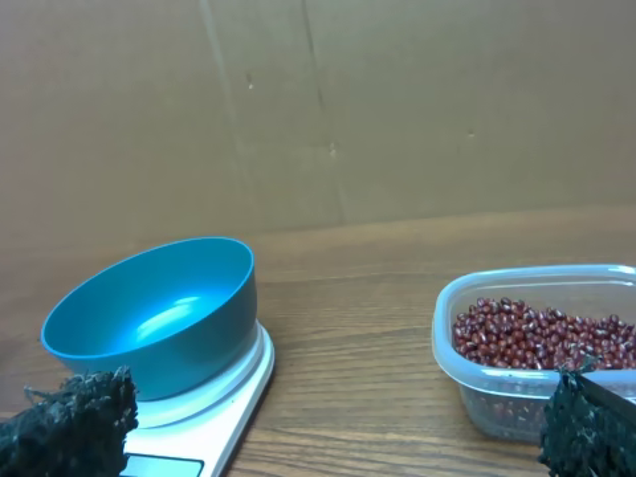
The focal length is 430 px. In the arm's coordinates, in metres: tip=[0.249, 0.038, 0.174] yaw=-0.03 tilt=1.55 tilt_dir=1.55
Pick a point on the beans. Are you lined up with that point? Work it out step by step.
Beans: at (549, 337)
Going straight down, the gripper lands: below the image
Gap right in the image ≈ 0.118 m
Gap up in the image ≈ 0.171 m
Image right, in the arm's axes = (cos(yaw), sin(yaw)) = (cos(-0.03), sin(-0.03)) = (1.000, -0.030)
Image up, in the arm's axes = (-sin(yaw), cos(yaw)) = (0.030, 1.000)
Move = gap right × image right + gap up × image up = 0.118 × (1.000, -0.030) + 0.171 × (0.030, 1.000) = (0.123, 0.167) m
New position = tip + move = (0.249, 0.038) + (0.123, 0.167) = (0.372, 0.205) m
Length of the move = √(0.123² + 0.167²) = 0.207 m
Lined up (within 0.02 m)? 0.207 ≥ 0.02, so no
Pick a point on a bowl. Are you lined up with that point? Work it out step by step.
Bowl: at (153, 318)
Going straight down, the gripper lands: below the image
Gap right in the image ≈ -0.215 m
Gap up in the image ≈ 0.265 m
Image right, in the arm's axes = (cos(yaw), sin(yaw)) = (cos(-0.03), sin(-0.03)) = (1.000, -0.030)
Image up, in the arm's axes = (-sin(yaw), cos(yaw)) = (0.030, 1.000)
Move = gap right × image right + gap up × image up = -0.215 × (1.000, -0.030) + 0.265 × (0.030, 1.000) = (-0.207, 0.271) m
New position = tip + move = (0.249, 0.038) + (-0.207, 0.271) = (0.042, 0.309) m
Length of the move = √((-0.207)² + 0.271²) = 0.341 m
Lined up (within 0.02 m)? 0.341 ≥ 0.02, so no
